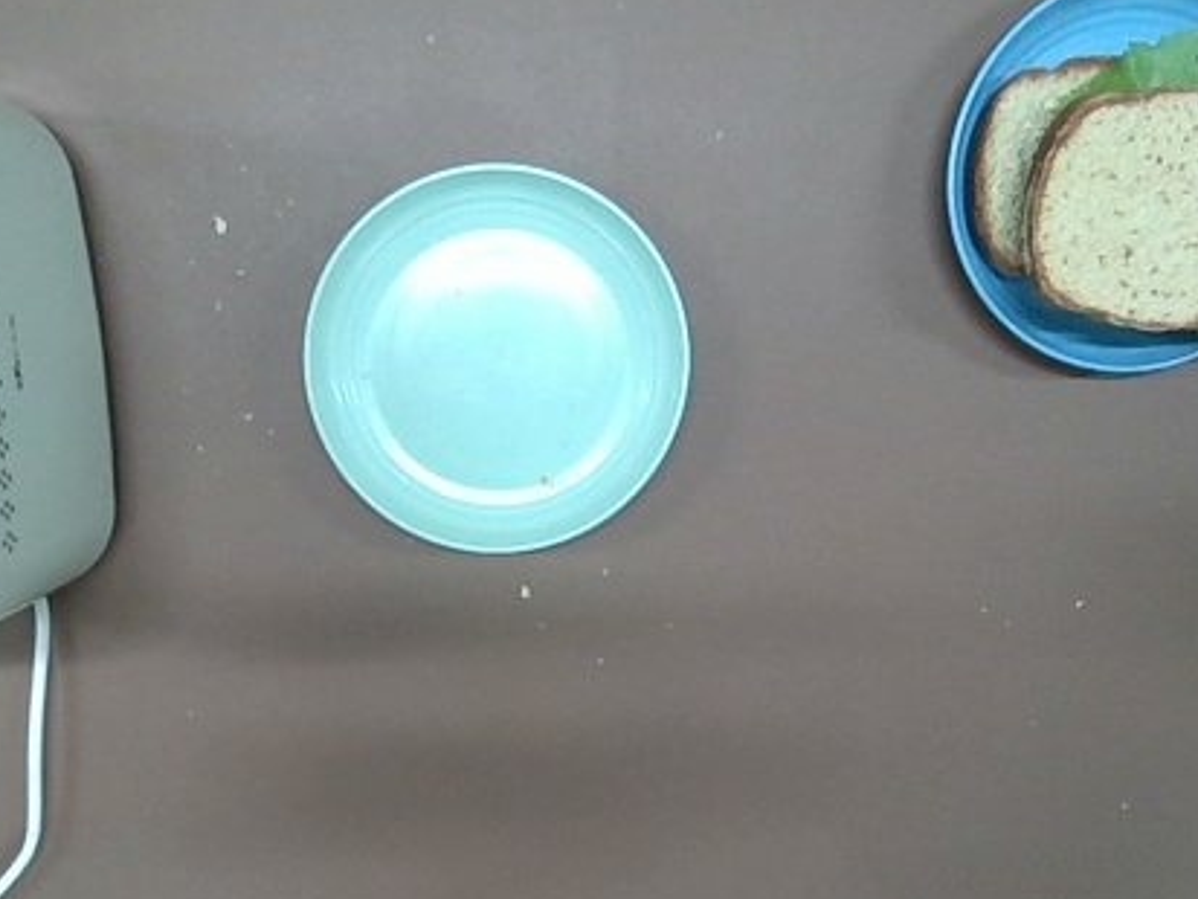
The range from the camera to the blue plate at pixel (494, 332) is five hundred ninety-four millimetres.
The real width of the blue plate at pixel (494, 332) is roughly one hundred ninety-nine millimetres.
